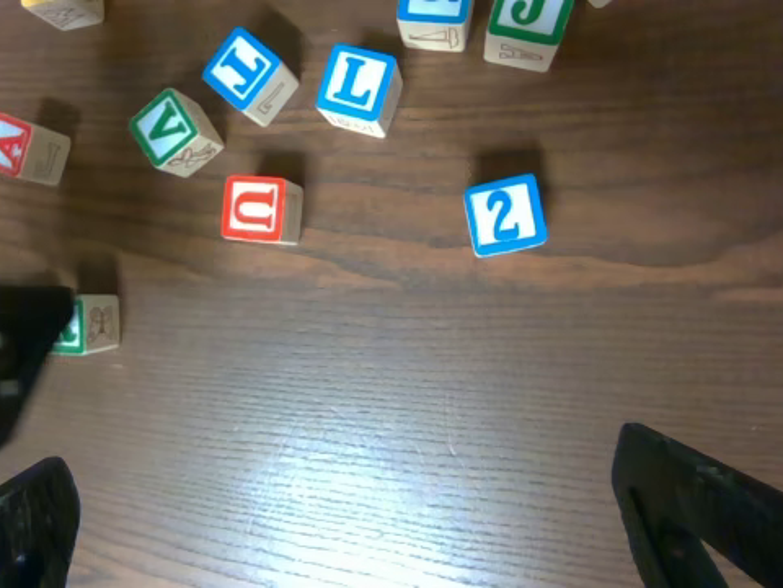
### A tight bounding box around the blue-bordered cube at pixel [423, 30] must grow to also include the red-lettered wooden block at pixel [263, 198]. Which side edge has to be pushed outward, the right or left one?
left

### In a copy of this image mirrored top-to-bottom, is the red-lettered wooden block at pixel [263, 198] to the right or left of the blue-bordered cube at pixel [423, 30]?
left

### Measuring in pixels up from the bottom edge of the photo, is the red-lettered wooden block at pixel [263, 198] at a greater height than the blue-bordered cube at pixel [423, 30]?
no

